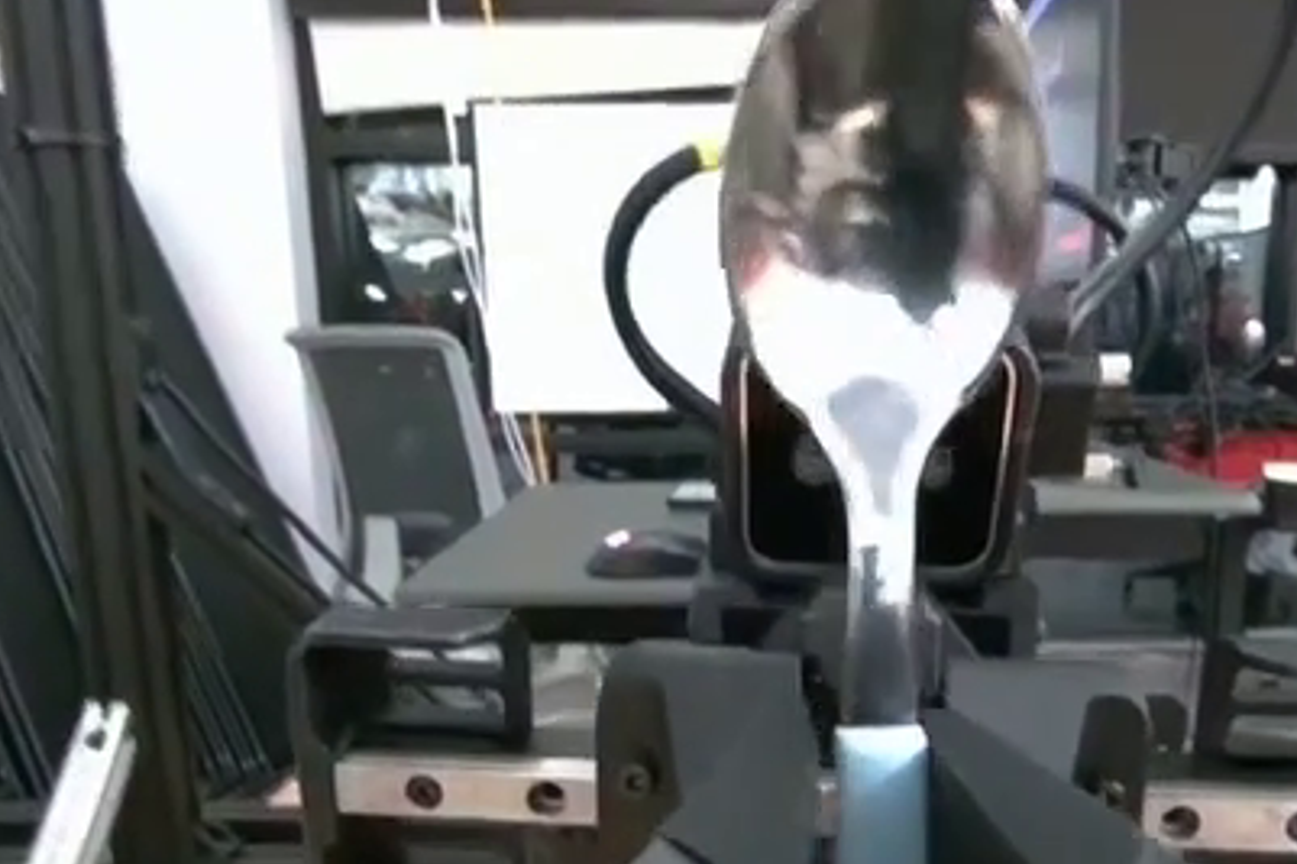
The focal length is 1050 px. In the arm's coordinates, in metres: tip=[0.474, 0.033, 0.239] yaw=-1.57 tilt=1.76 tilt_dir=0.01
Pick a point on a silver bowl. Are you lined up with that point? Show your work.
Silver bowl: at (887, 147)
Going straight down, the gripper lands at: (892, 741)
Offset right in the picture ≈ -0.002 m
Offset up in the picture ≈ 0.004 m
Picture right, in the arm's axes = (cos(yaw), sin(yaw)) = (cos(-1.57), sin(-1.57)) = (0.001, -1.000)
Picture up, in the arm's axes = (-sin(yaw), cos(yaw)) = (1.000, 0.001)
Move = offset right * picture right + offset up * picture up = -0.002 * (0.001, -1.000) + 0.004 * (1.000, 0.001) = (0.004, 0.002) m
Target = tip + move = (0.474, 0.033) + (0.004, 0.002) = (0.478, 0.035) m
Length of the move = sqrt(0.004^2 + 0.002^2) = 0.004 m
Lined up (within 0.02 m)? 0.004 < 0.02, so yes
